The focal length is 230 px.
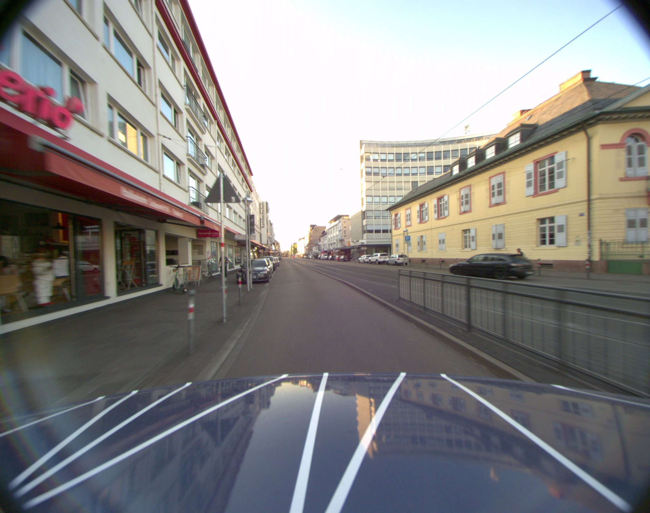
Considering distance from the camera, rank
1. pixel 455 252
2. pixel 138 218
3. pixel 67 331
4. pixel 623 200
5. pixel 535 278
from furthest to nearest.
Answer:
pixel 455 252, pixel 623 200, pixel 535 278, pixel 138 218, pixel 67 331

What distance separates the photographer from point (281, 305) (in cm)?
794

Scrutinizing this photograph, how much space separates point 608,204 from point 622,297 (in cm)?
1028

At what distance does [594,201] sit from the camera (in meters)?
13.2

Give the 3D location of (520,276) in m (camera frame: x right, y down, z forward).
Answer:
(9.33, 0.85, 10.98)

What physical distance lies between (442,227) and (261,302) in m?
24.1

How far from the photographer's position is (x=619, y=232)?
13022 mm

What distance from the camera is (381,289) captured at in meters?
9.93

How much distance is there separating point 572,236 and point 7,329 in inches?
940

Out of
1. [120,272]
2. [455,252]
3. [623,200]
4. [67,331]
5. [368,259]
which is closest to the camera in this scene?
[67,331]

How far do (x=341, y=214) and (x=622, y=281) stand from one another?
220 ft

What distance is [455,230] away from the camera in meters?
24.0

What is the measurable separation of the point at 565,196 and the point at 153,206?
21.5 meters

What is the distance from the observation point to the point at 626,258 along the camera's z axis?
13013 mm

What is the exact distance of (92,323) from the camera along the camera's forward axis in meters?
5.92

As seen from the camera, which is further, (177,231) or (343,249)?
(343,249)

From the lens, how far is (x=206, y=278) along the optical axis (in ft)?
51.2

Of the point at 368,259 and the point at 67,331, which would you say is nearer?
the point at 67,331

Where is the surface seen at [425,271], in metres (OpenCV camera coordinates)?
(8.49, 1.09, 19.43)

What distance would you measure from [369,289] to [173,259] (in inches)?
522

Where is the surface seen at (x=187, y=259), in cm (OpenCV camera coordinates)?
(-799, 5, 1317)

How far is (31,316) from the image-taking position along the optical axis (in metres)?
5.13
